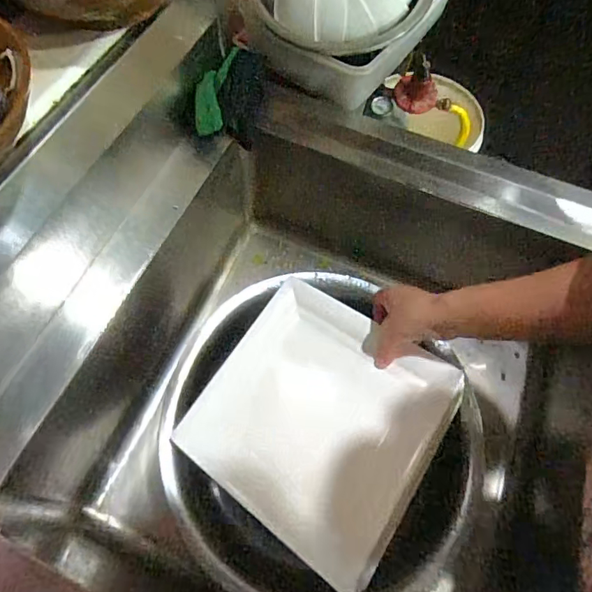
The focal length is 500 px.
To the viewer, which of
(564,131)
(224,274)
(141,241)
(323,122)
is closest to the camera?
(141,241)

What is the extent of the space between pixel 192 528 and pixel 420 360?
0.31 m

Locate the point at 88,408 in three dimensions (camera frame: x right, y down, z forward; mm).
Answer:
(-283, 148, 706)

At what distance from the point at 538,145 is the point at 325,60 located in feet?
3.03

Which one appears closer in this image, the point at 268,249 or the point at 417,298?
the point at 417,298

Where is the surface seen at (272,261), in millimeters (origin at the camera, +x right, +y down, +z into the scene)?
(-41, -61, 840)

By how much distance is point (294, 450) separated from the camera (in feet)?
1.93

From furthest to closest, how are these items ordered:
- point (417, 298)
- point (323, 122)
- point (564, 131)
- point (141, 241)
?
point (564, 131)
point (323, 122)
point (141, 241)
point (417, 298)

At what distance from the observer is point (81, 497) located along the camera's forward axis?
2.215ft

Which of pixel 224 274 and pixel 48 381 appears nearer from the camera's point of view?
pixel 48 381

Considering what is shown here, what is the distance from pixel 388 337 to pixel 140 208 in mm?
323

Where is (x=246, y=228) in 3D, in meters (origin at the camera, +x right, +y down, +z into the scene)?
(-0.084, -0.116, 0.828)

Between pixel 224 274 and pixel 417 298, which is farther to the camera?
pixel 224 274

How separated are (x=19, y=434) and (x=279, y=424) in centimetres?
27.1

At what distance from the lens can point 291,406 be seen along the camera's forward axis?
2.009ft

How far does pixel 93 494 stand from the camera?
687mm

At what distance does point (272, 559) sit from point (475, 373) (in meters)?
0.39

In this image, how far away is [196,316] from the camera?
0.79 meters

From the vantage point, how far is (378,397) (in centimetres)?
59.4

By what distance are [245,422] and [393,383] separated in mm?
175

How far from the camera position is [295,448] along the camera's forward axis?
0.59 m

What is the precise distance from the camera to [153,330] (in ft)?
2.50

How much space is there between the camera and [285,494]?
567mm
